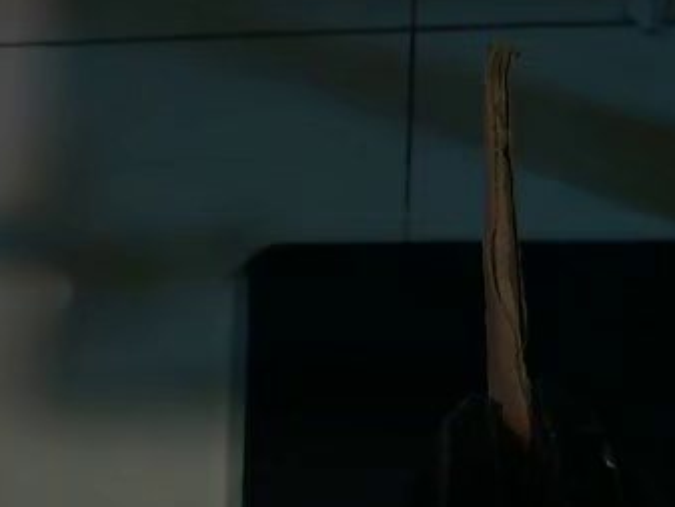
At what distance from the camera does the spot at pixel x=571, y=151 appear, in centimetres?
Estimated at 70.6 cm.
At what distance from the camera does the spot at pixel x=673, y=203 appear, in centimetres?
Estimated at 67.0 cm.
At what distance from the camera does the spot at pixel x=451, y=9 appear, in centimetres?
Estimated at 76.8 cm.
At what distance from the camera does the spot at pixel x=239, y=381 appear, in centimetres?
Estimated at 75.6 cm.
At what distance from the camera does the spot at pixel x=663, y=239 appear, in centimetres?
Estimated at 66.6 cm.
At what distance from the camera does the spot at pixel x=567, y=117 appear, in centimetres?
Estimated at 71.3 cm.
